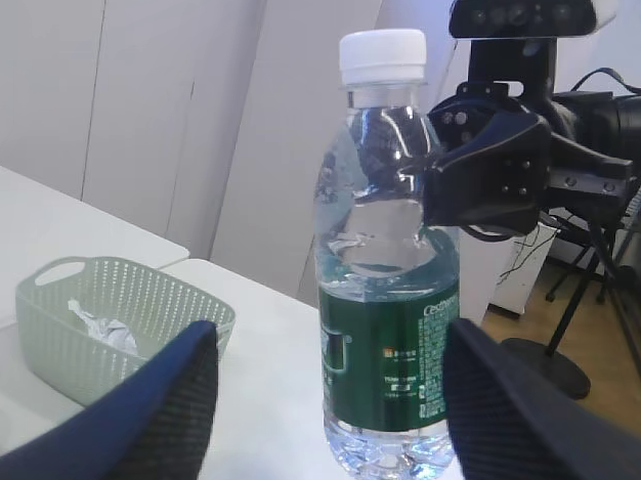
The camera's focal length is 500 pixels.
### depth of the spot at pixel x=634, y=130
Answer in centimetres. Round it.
29 cm

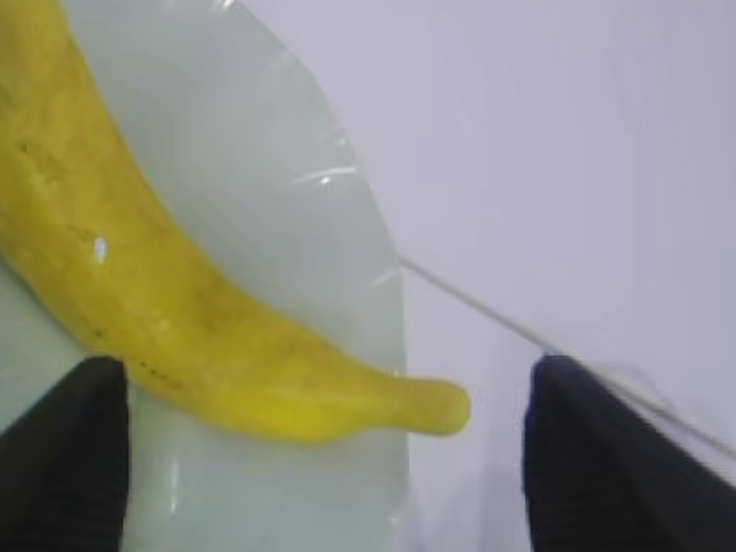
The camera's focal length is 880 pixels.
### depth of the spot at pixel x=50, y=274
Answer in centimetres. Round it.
21 cm

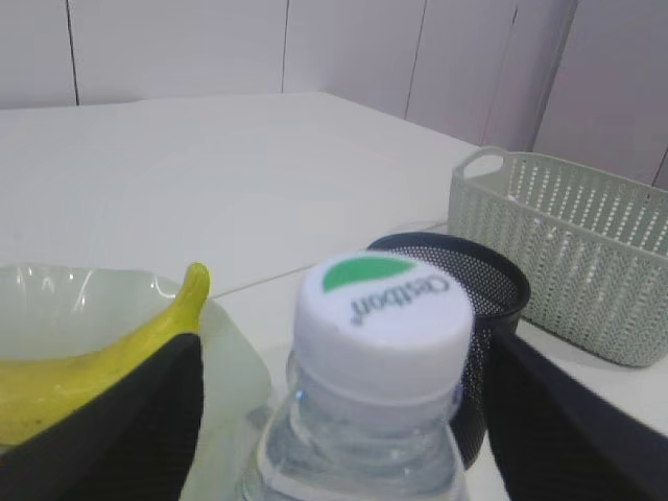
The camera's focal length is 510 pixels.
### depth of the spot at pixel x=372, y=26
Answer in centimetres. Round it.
116 cm

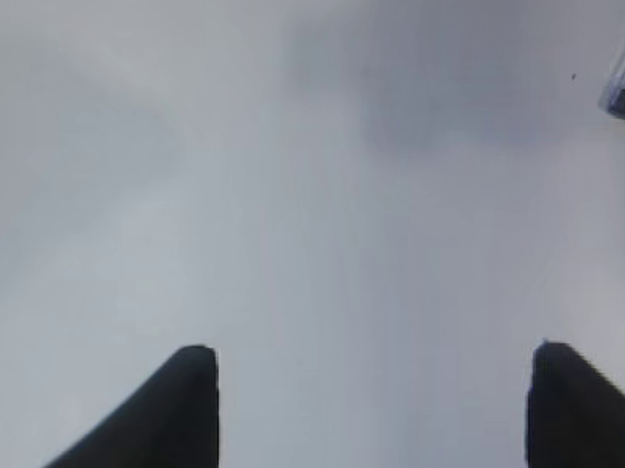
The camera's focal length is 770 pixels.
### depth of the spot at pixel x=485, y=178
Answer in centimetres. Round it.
26 cm

